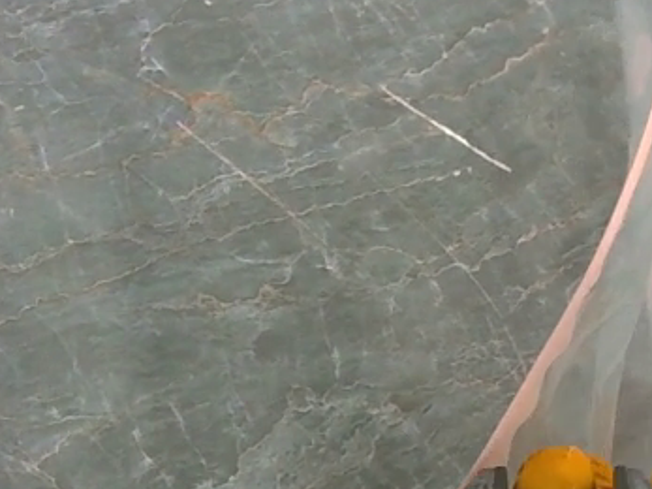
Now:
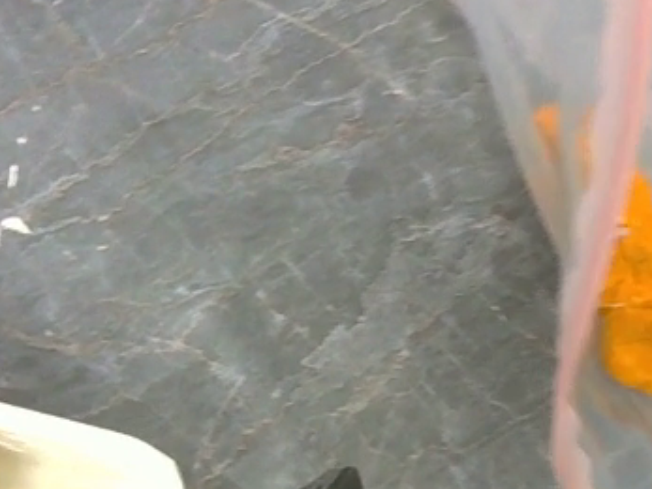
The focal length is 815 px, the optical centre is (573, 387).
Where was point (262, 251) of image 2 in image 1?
[150, 390]
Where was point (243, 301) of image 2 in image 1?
[115, 437]
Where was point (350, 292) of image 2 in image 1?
[228, 450]
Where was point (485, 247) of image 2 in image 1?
[374, 433]
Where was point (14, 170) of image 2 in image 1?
out of view
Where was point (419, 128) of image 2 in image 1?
[341, 307]
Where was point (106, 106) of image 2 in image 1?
[35, 216]
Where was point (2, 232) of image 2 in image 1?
out of view
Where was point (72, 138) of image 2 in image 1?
out of view
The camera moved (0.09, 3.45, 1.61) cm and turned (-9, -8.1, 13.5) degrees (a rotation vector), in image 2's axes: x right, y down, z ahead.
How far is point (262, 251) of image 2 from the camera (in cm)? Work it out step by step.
Match in image 1: (150, 390)
Lens distortion: small
Without the rotation = (150, 390) rotated by (9, 8.1, -13.5) degrees = (282, 346)
Disparity in y = 346 - 251 = 95 px
Pixels from centre = 346 - 387 = -41 px
Depth = (focal length * move down - pixels from centre * move ahead) / disparity = (815 * 3.45 - (-41) * 1.61) / 95 = (2811.75 - (-66.01)) / 95 = 2877.76 / 95 = 30.3 cm
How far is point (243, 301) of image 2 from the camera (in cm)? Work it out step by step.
Match in image 1: (115, 437)
Lens distortion: small
Without the rotation = (115, 437) rotated by (9, 8.1, -13.5) degrees = (266, 396)
Disparity in y = 396 - 301 = 95 px
Pixels from centre = 396 - 387 = 9 px
Depth = (focal length * move down - pixels from centre * move ahead) / disparity = (815 * 3.45 - 9 * 1.61) / 95 = (2811.75 - 14.49) / 95 = 2797.26 / 95 = 29.4 cm
